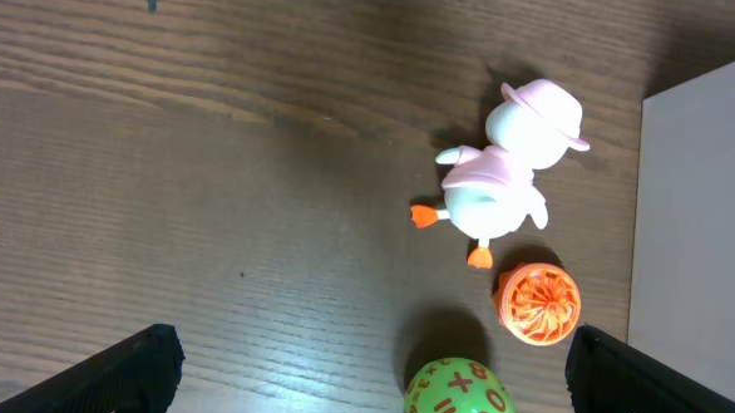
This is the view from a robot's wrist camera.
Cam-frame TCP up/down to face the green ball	Down.
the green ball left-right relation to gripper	Right.
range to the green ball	22.0 centimetres.
